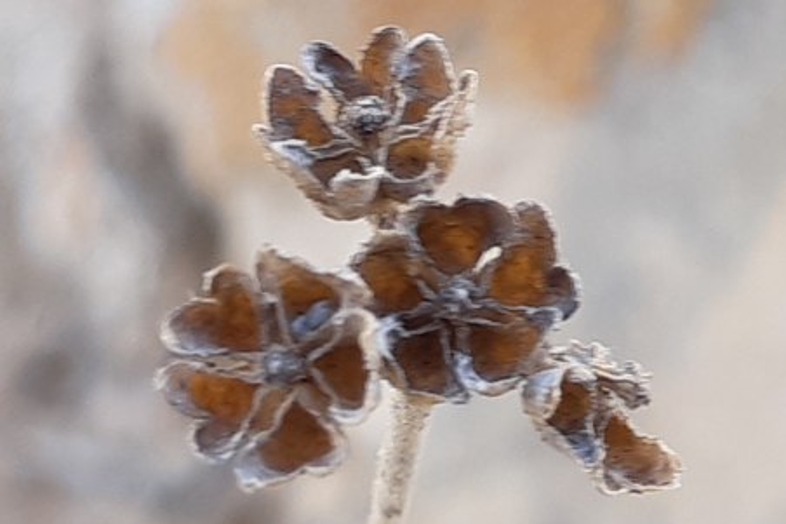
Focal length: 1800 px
### What is the Euclidean distance between the small dried floret near column 272, row 366 and the dried flower cluster near column 392, row 288? I need it in centimetres.
0.5

### Report the point-to-point distance between the surface at column 426, row 234 and the surface at column 369, row 378. I need it in centimetres.
0.6

### I'd like to know the distance between the surface at column 289, row 380 and the surface at column 437, row 220. I need it in centimetres.
0.8

### Tell me the distance from the viewpoint to the surface at column 426, row 234. I need it in centimetres.
6.3

### How far off is the surface at column 369, row 378 from whoever took this picture? I need it in centimetres.
5.9

### distance from camera to the surface at column 437, row 220? I need it in centimetres.
6.3

### Give the depth of the surface at column 289, row 380 relative to the camera. I need it in centimetres.
6.3

